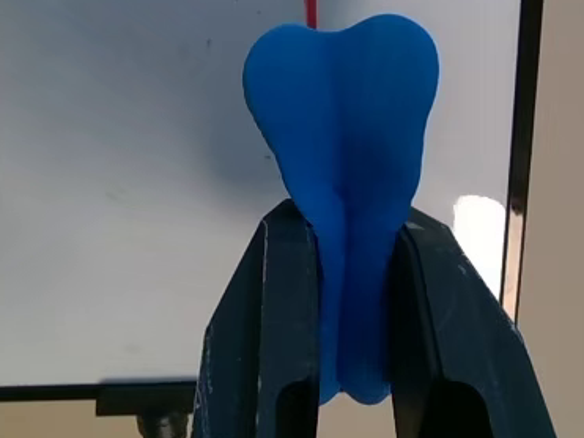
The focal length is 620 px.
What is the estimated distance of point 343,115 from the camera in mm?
103

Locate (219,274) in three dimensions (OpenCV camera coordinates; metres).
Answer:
(-0.022, 0.017, 0.191)

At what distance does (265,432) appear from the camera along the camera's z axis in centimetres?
7.3

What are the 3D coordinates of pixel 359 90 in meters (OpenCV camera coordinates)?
(0.011, -0.021, 0.102)

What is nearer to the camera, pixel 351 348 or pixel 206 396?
pixel 206 396

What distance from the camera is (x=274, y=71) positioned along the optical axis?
102mm

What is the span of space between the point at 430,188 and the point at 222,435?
12.4 cm

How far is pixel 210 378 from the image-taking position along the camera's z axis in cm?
8.1

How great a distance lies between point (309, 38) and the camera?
10.2 cm

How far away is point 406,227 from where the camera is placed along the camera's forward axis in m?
0.106

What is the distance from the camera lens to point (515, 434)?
0.075m

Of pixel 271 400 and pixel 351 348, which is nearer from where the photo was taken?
pixel 271 400

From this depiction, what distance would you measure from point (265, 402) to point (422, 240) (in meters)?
0.041

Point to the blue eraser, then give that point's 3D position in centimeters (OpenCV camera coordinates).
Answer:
[345, 118], at (0.9, -1.7, 10.3)

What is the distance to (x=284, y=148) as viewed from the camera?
103 mm

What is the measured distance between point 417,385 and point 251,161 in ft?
0.337
